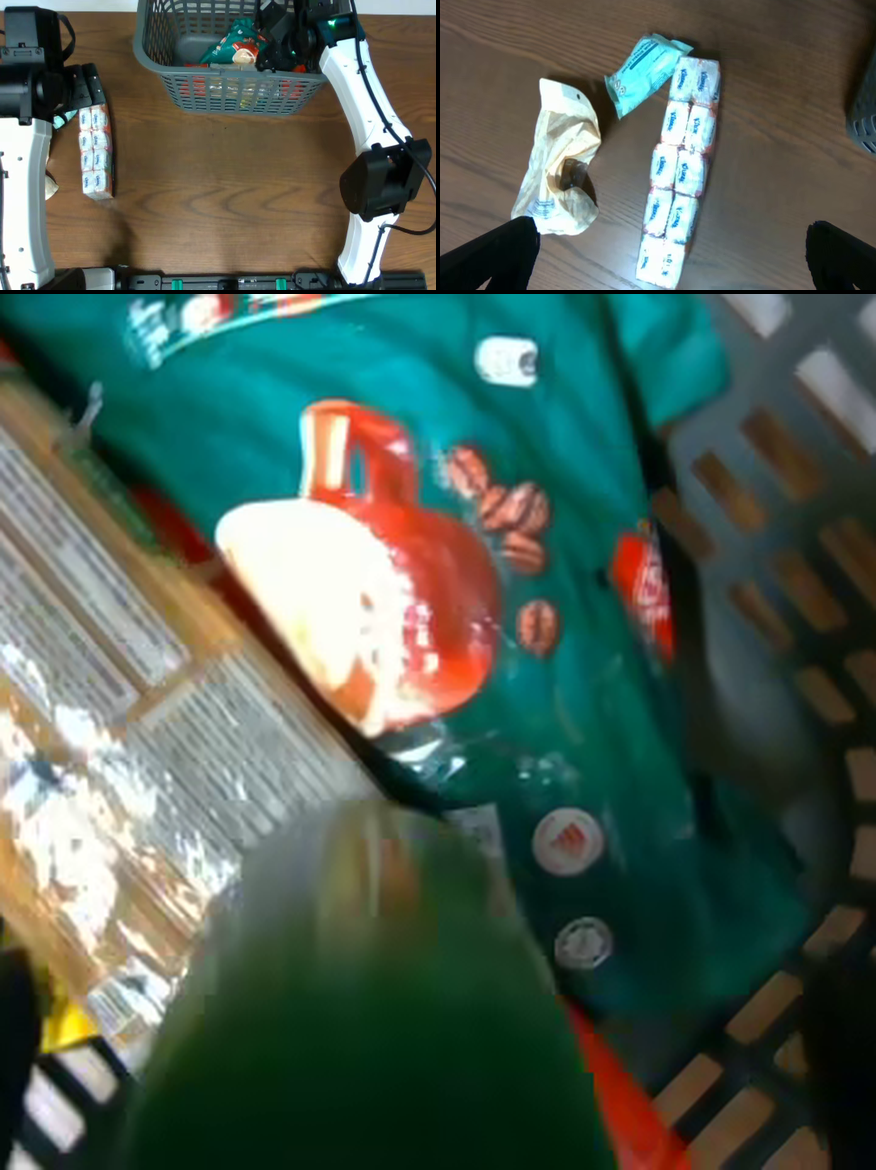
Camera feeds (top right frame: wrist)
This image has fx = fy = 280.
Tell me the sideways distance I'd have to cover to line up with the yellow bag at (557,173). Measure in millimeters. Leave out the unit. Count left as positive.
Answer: 150
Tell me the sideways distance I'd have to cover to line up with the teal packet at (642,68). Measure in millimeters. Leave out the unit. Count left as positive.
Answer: 38
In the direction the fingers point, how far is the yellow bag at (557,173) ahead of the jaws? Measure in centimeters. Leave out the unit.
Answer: 23.9
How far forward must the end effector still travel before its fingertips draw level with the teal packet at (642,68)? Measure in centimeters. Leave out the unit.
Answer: 29.7
